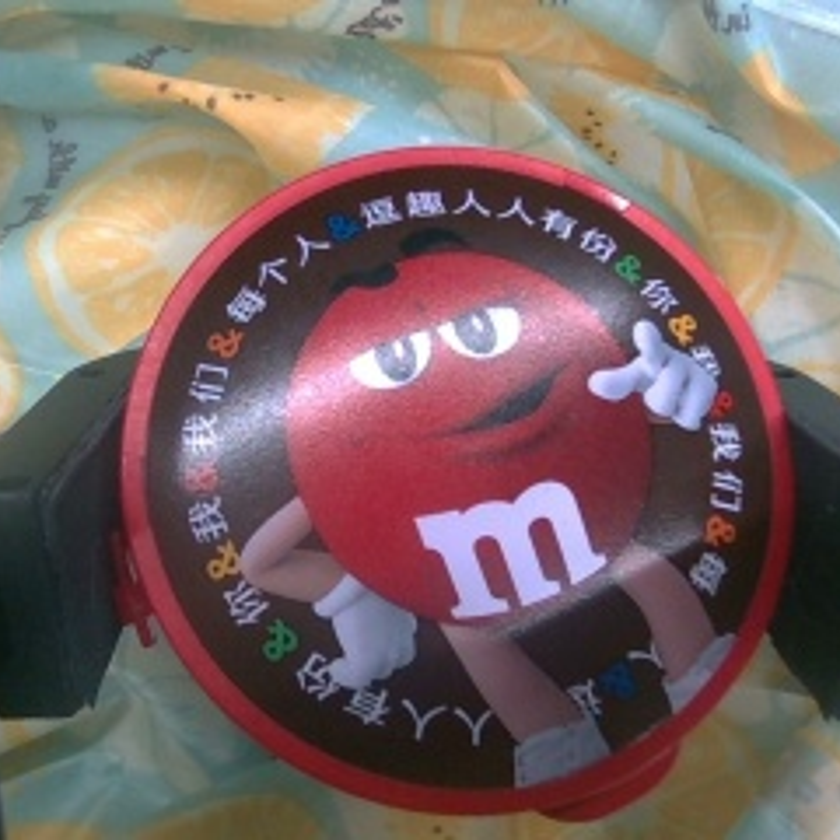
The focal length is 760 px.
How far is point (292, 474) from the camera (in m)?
0.078
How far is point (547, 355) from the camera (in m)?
0.081
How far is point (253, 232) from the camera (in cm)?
8.4
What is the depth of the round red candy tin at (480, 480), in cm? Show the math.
True size ~ 7.1 cm
Edge pixels: (123, 464), (787, 495)
Size in the image = sqrt((787 - 123)**2 + (495 - 464)**2) = 665 px
Distance from the camera = focal length * true size / size in the image = 760 * 7.1 / 665 = 8.1 cm
